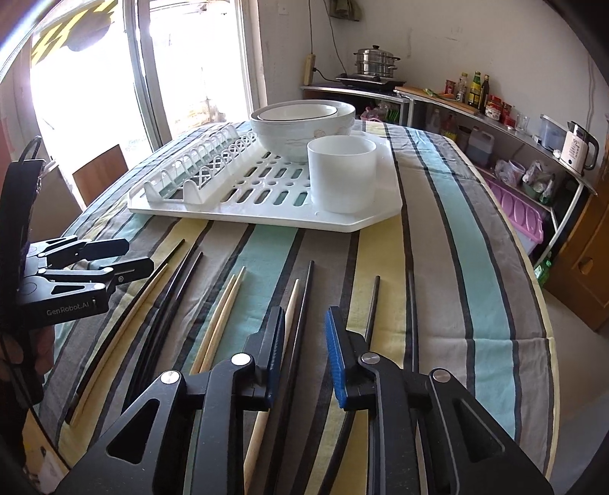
Measured from the camera, the closer of the point at 378,237 and the point at 395,372 is the point at 395,372.
The camera is separated from the point at 157,329 by 15.8 cm.
Seen from the camera, the point at 131,272 lies at a depth of 15.2 cm.
As far as I can tell, the point at 360,315 is 16.3 cm from the camera.
Of the point at 238,360 and the point at 292,170, the camera is farther from the point at 292,170.
Straight-line distance, the point at 238,360 to the point at 378,237: 17.9 cm.
